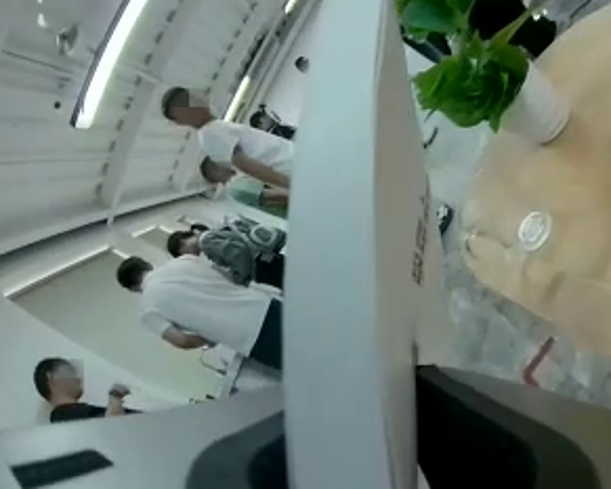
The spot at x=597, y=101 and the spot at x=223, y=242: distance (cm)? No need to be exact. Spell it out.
two hundred four centimetres

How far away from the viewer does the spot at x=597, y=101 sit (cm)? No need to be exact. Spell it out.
twenty-seven centimetres

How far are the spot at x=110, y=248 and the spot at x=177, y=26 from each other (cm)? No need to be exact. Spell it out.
two hundred fifty-three centimetres

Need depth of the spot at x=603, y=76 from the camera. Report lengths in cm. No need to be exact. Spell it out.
twenty-six centimetres

